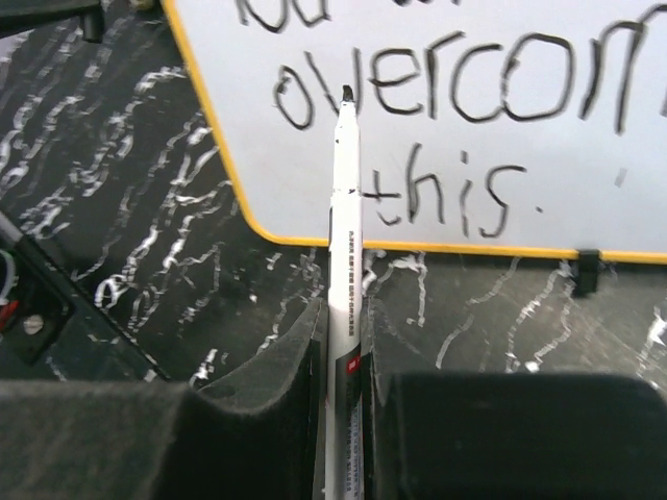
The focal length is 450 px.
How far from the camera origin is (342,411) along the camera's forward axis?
0.389 ft

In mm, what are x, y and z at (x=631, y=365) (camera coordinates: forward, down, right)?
(263, 71, 184)

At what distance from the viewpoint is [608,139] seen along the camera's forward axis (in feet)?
0.72

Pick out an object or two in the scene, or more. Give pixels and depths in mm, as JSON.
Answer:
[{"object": "slim white marker", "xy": [346, 208], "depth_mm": 131}]

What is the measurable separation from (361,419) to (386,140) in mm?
185

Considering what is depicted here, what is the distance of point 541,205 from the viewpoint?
0.26 meters

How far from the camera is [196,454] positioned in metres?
0.04

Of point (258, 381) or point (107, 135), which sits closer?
point (258, 381)

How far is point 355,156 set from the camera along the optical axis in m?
0.13

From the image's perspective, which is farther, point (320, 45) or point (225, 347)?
point (225, 347)

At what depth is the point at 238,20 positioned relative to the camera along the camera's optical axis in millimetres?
252

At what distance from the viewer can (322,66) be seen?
9.89 inches

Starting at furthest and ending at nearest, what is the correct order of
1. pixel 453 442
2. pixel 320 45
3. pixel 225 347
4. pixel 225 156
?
pixel 225 347 → pixel 225 156 → pixel 320 45 → pixel 453 442

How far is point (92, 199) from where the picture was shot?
18.84 inches

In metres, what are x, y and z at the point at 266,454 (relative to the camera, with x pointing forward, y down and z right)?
(0.055, 0.025, -0.008)

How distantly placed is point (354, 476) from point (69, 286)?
1.413ft

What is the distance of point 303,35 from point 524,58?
115 mm

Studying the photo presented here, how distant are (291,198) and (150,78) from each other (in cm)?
28.2
